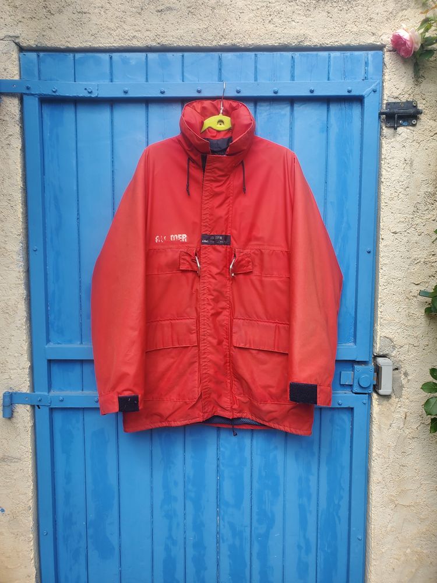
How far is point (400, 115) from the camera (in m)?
1.232
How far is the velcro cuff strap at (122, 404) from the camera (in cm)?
129.8
